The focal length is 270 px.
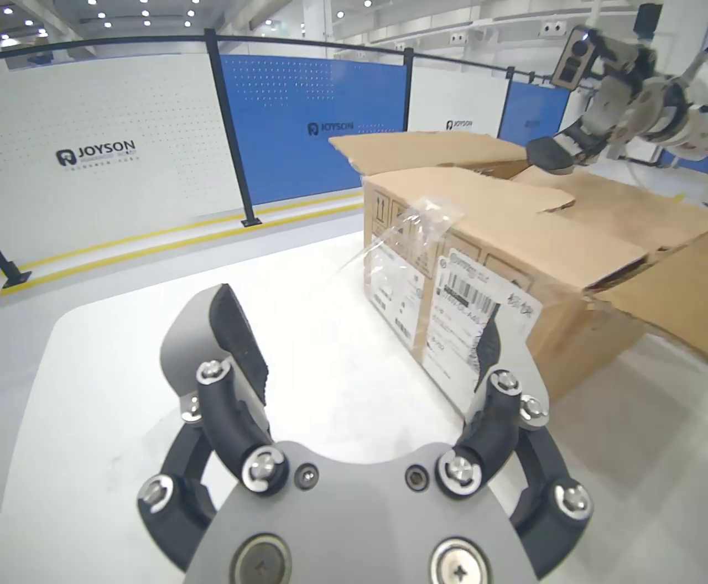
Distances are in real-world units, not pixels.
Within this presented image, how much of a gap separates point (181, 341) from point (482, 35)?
6371 mm

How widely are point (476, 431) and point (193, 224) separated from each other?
2316mm

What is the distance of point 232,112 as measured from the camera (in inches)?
66.70

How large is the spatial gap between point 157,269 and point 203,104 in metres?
1.073

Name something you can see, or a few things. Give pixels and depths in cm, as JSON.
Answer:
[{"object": "tape", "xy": [409, 222], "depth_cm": 22.6}]

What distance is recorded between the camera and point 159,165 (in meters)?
1.640

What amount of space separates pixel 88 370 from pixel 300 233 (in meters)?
1.762

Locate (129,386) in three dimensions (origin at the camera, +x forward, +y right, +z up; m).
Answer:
(0.258, -0.236, -0.097)

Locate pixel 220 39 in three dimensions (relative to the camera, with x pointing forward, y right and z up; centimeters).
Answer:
(148.2, -84.6, 152.4)

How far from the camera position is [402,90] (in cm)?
216.3

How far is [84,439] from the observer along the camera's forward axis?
213 mm

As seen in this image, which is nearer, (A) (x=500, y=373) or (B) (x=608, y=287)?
(A) (x=500, y=373)

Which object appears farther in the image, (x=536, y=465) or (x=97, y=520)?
(x=97, y=520)

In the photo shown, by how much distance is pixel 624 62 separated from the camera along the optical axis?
20.2 centimetres

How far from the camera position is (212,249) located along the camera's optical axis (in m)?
1.739

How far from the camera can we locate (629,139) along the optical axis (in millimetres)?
261

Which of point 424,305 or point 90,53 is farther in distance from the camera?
point 90,53

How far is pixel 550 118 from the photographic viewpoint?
3.305 metres
